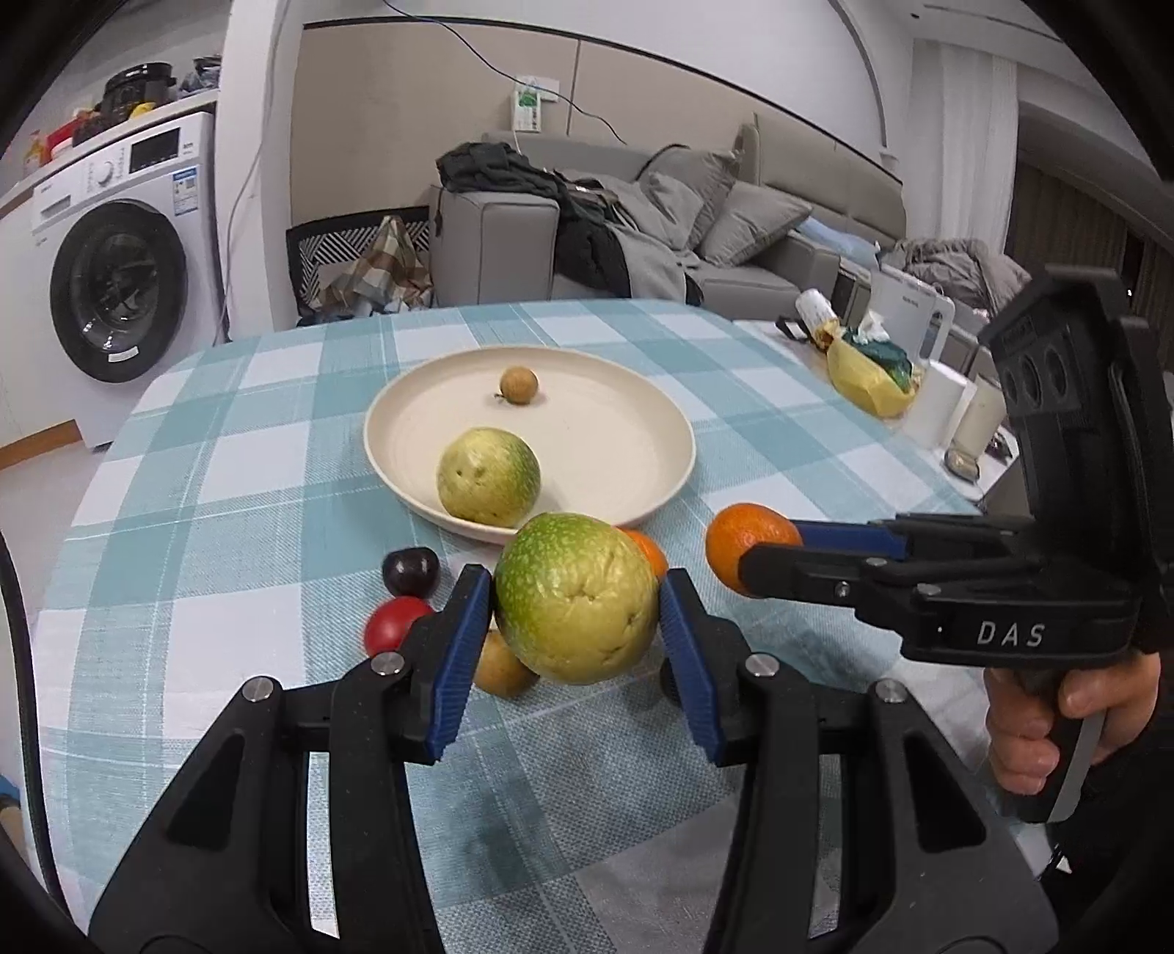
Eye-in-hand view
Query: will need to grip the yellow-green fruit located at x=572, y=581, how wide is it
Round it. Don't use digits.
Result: Four centimetres.
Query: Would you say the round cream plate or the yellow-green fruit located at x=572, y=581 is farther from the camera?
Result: The round cream plate.
